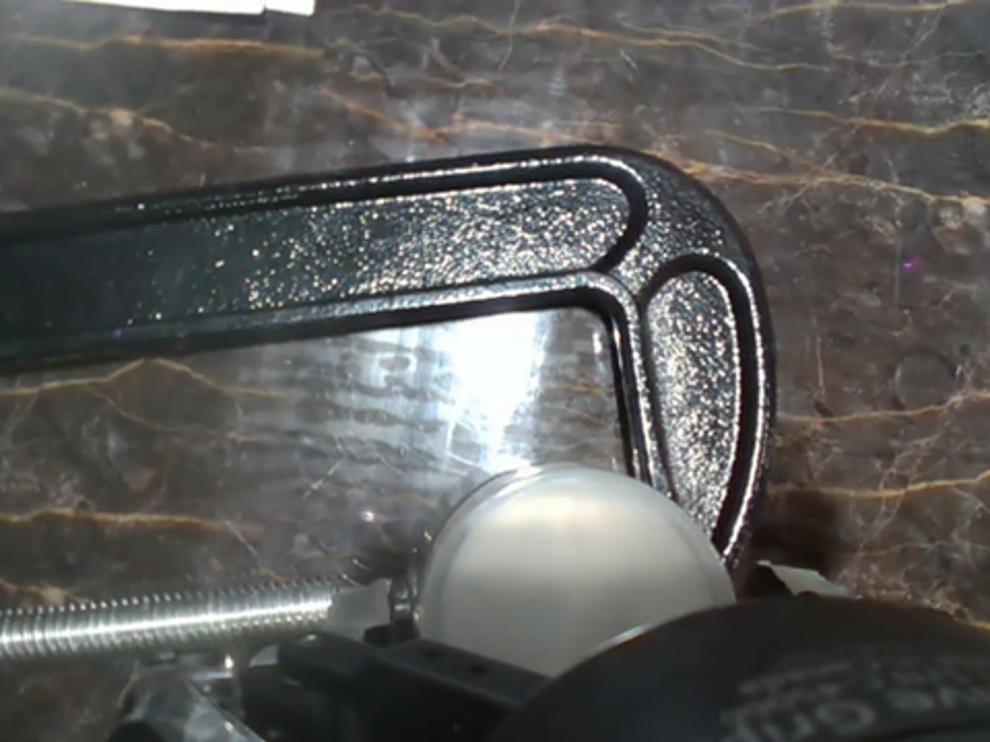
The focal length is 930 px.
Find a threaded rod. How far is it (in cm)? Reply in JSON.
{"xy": [176, 621], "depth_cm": 25.9}
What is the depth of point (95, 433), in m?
0.283
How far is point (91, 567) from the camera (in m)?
0.280
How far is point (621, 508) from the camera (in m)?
0.196
